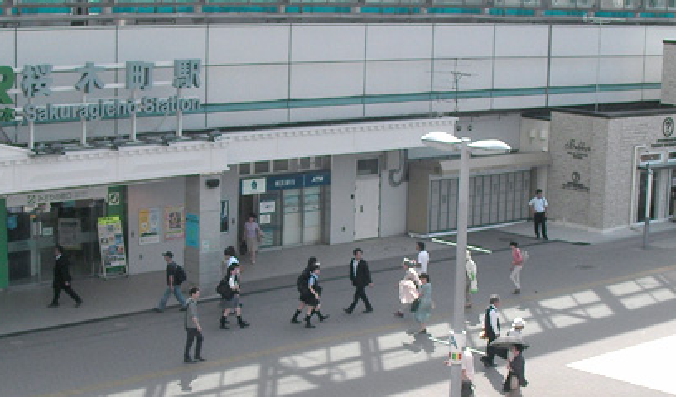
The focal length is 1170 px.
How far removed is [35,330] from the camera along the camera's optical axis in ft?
78.2

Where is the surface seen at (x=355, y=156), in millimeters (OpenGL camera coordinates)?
(482, 1167, -32389)

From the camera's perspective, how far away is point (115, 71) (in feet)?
85.6

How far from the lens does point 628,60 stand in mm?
39743

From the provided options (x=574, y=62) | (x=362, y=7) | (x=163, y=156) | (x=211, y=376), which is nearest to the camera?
(x=211, y=376)

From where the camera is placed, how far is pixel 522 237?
34.8 metres

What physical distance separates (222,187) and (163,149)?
4432 millimetres

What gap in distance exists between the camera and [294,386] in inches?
824

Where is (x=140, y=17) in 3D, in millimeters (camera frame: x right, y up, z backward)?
(-4469, 4100, -26592)

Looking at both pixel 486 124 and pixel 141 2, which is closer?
pixel 141 2

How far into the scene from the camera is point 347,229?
3284cm

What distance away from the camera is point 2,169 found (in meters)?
22.9

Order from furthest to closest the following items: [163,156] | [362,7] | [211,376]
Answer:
[362,7] → [163,156] → [211,376]

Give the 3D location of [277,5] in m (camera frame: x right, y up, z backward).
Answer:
(-1.52, 4.85, -29.50)

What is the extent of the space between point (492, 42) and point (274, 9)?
8.32 meters

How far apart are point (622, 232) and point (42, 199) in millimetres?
17949

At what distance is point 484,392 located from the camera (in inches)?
829

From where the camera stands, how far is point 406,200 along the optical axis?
3400 centimetres

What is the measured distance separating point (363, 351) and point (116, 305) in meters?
6.04

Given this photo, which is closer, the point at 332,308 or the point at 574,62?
the point at 332,308

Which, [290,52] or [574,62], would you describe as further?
[574,62]

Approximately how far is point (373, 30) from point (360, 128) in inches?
120

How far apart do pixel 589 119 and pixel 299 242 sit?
981 centimetres
